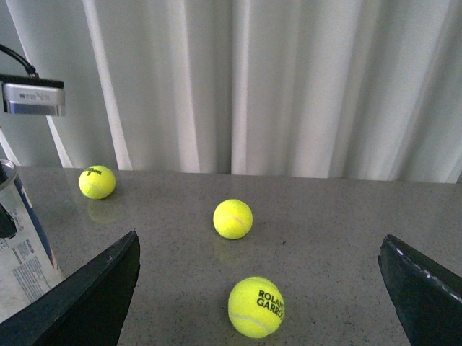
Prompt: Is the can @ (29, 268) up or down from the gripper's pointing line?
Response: Down

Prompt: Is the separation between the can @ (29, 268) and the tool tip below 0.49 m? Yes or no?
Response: Yes

